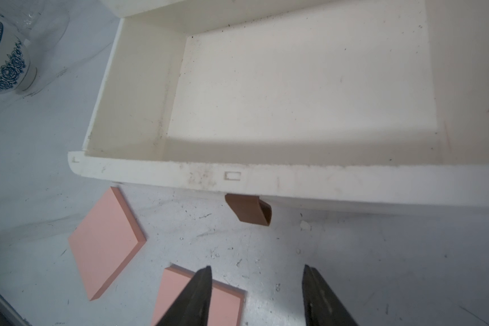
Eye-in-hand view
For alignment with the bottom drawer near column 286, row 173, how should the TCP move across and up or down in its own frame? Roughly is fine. 1 centimeter right, 5 centimeters up
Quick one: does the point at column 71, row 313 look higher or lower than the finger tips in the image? lower
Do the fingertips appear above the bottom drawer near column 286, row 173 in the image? no
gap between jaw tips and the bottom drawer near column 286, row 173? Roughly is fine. 5 centimeters
